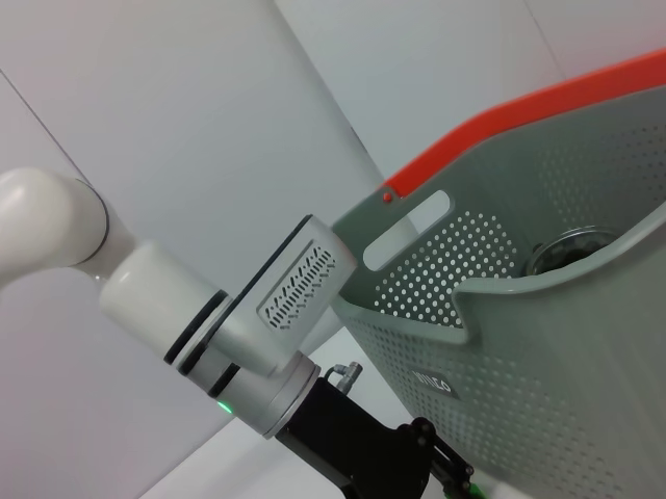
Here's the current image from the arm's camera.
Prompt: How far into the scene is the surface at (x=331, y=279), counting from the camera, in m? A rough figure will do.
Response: 0.39

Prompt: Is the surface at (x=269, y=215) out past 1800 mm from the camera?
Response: no

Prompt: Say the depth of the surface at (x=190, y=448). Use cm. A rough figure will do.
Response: 82

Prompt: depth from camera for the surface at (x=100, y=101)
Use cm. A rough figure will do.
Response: 78

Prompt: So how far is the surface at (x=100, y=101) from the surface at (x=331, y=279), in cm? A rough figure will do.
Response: 52

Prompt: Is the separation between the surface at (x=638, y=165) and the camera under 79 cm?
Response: yes

